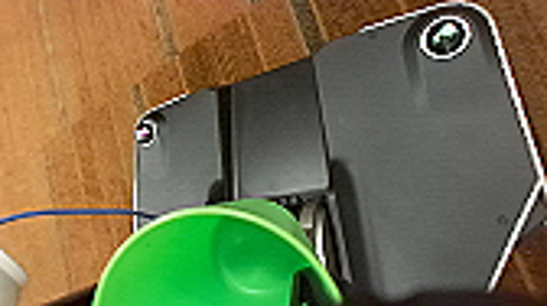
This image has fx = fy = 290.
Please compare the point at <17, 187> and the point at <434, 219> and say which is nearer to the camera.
the point at <434, 219>
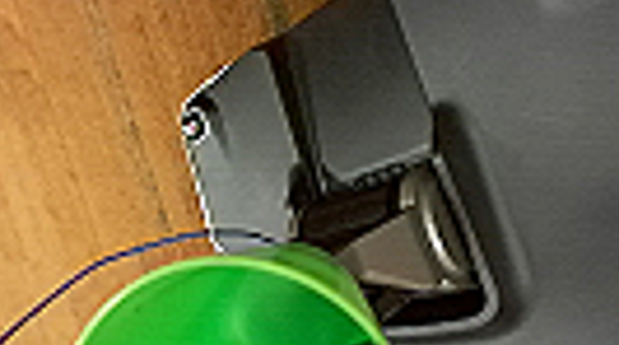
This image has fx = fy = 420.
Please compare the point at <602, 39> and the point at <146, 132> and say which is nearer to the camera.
the point at <602, 39>
